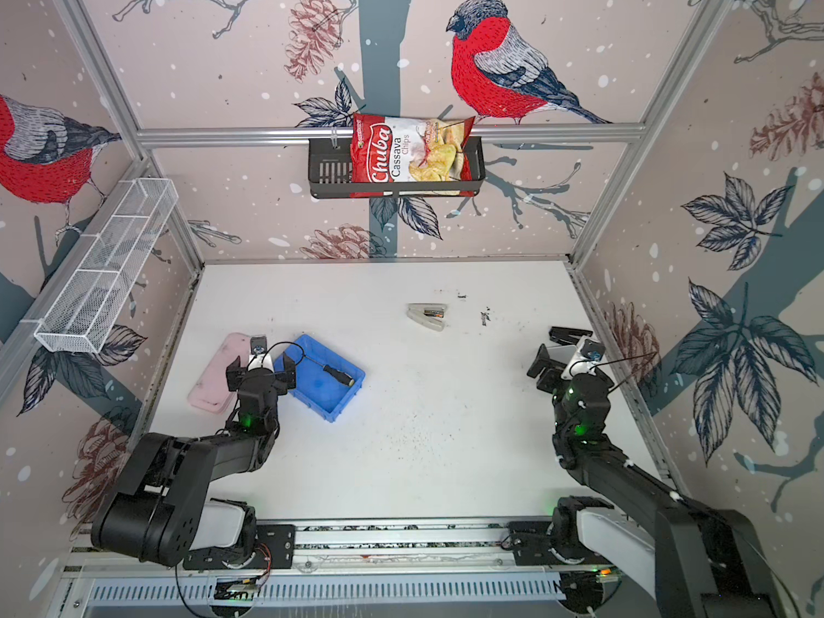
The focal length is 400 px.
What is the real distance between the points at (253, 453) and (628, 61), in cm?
107.8
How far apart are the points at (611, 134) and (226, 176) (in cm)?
95.9
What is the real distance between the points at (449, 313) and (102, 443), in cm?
86.8
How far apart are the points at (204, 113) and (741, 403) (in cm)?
124.1
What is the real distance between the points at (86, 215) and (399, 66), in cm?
72.8
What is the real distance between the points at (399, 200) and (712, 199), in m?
0.68
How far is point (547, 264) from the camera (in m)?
1.24
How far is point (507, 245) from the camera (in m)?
1.25
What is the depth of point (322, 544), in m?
0.76
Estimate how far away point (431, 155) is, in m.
0.89
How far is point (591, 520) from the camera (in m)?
0.62
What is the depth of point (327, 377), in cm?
97.0
